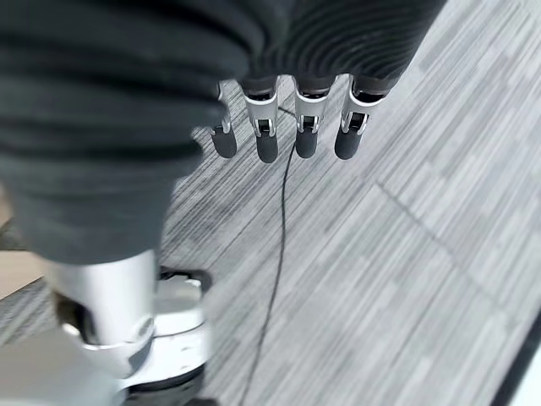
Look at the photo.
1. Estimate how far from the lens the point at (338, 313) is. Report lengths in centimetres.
62.2 centimetres.
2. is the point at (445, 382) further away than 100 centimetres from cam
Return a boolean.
False
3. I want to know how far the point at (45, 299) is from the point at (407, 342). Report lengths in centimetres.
79.0 centimetres.
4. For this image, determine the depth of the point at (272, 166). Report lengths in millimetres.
617 millimetres.
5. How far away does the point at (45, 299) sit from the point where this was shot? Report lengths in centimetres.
49.6 centimetres.
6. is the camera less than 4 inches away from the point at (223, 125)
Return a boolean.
False
